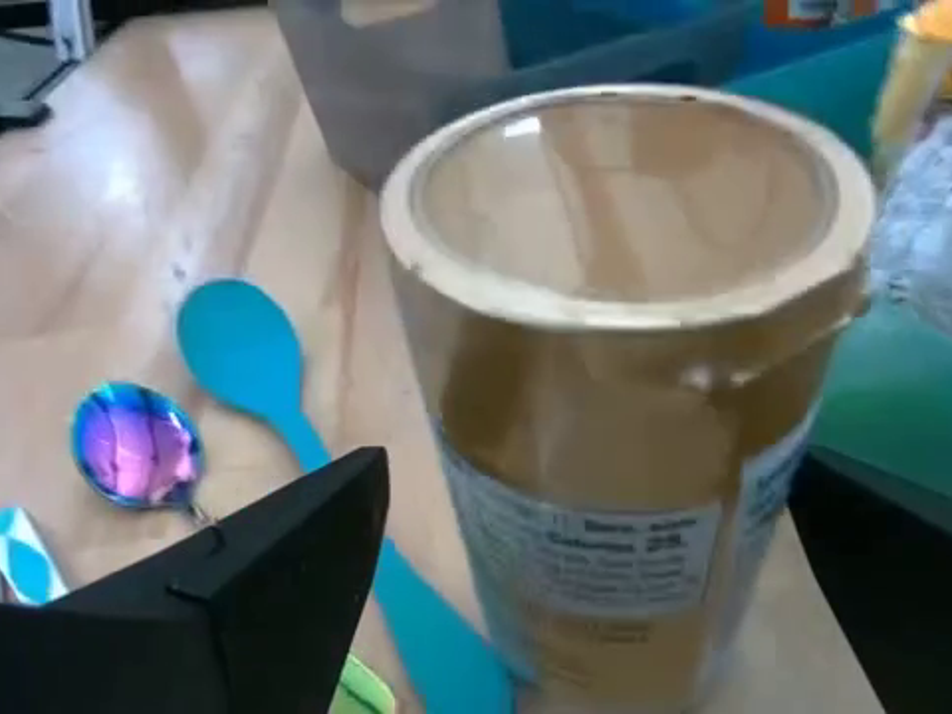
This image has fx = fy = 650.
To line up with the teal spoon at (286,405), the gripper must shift left.
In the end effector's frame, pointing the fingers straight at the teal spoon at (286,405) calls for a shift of 8.5 cm left and 2.8 cm down.
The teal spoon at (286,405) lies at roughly 19.8 cm from the camera.
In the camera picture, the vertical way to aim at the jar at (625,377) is up.
